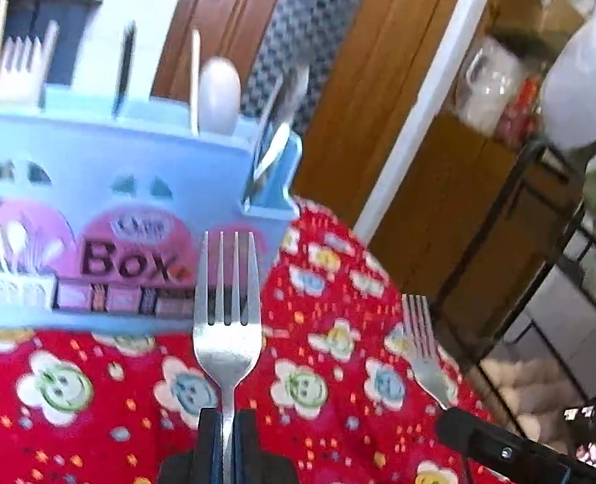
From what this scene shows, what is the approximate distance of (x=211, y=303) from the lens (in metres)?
0.143

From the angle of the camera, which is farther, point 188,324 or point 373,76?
point 373,76

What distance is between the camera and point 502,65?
107.5 cm

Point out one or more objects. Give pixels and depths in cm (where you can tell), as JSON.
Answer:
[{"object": "steel fork", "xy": [227, 325], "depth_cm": 13.7}, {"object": "pale blue utensil box", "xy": [114, 206], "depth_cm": 18.2}, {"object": "wooden door", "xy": [340, 27], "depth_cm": 125.4}, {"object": "black wire rack", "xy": [571, 272]}]

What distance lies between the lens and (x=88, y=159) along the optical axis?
16.6 centimetres

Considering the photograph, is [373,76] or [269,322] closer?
[269,322]

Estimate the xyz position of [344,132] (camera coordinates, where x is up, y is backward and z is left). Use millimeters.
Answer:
(395, -1431, -174)

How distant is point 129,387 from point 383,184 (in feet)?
4.672

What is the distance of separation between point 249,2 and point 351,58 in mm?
384

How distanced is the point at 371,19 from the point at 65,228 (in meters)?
1.368

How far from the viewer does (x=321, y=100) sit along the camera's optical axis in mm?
1370

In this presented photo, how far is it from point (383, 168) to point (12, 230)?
1443 mm

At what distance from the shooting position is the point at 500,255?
84.4 cm

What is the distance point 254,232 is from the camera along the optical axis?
230 mm

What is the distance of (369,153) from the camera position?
4.836 feet

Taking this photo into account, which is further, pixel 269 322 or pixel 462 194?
pixel 462 194

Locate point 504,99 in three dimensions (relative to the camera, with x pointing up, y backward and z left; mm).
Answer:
(449, -1077, -632)

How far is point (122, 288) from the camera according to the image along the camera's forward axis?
0.209 metres
